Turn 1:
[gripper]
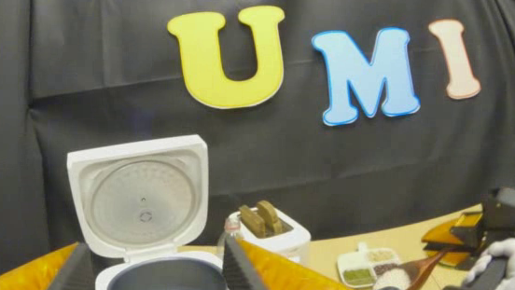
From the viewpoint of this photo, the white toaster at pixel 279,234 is 63.3 cm away.
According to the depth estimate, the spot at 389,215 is 97.8 cm from the camera.
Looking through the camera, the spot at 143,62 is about 83.0 cm away.
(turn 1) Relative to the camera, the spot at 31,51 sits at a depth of 77.1 cm.
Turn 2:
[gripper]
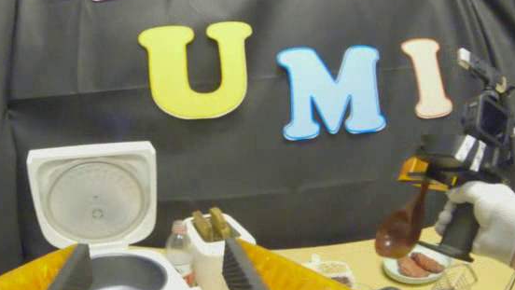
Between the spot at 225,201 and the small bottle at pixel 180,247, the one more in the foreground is the small bottle at pixel 180,247.
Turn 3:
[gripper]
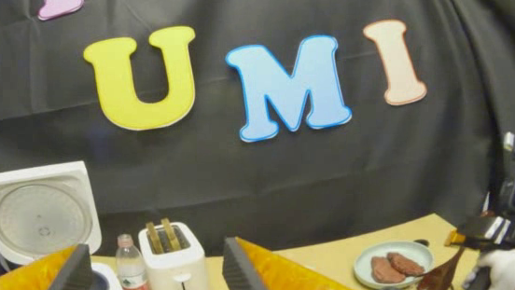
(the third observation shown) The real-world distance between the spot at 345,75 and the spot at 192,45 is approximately 48.8 cm.
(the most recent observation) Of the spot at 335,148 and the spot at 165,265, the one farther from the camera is the spot at 335,148.
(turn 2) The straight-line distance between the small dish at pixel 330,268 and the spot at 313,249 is 18.8 cm.
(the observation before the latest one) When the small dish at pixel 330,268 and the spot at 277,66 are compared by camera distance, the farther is the spot at 277,66.
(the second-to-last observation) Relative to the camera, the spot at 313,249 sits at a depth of 91.6 cm.
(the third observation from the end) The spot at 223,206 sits 92.1 cm from the camera.
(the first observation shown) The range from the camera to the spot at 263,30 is 83.9 cm.
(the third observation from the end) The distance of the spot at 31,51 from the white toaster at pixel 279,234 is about 103.6 cm.
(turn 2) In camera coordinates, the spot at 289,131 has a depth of 92.6 cm.
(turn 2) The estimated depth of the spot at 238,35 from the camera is 87.5 cm.
